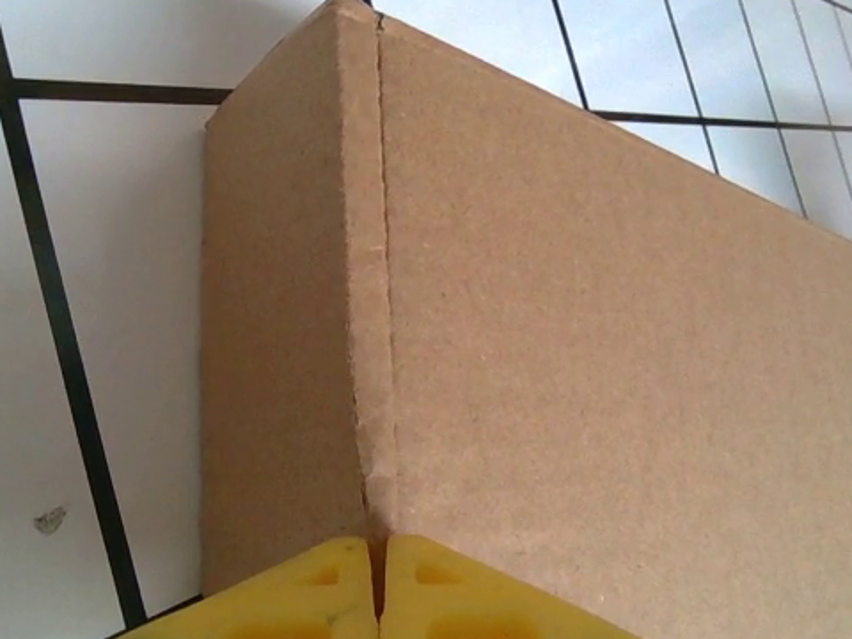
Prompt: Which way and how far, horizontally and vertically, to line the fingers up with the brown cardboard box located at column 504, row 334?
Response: Right by 0.025 meters, up by 0.015 meters.

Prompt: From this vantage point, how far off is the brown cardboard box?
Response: Approximately 0.125 meters.

